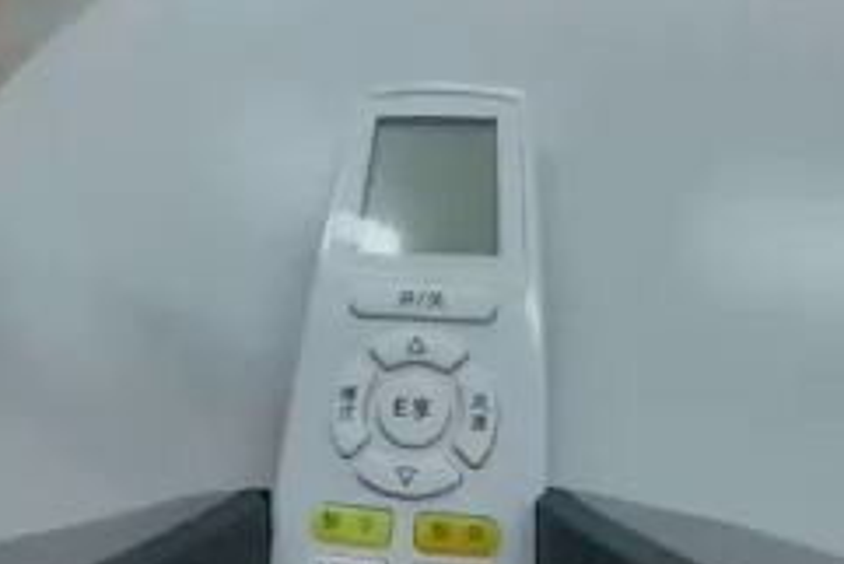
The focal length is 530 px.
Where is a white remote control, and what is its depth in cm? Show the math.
Position in the image: (407, 481)
Opposite edges: (293, 410), (541, 424)
Size in pixels = √((541 - 293)² + (424 - 410)²) = 248 px
True size ≈ 4.7 cm
Depth = focal length × true size / size in pixels = 530 × 4.7 / 248 = 10.0 cm
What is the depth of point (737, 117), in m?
0.160
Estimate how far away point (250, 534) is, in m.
0.083
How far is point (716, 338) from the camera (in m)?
0.130
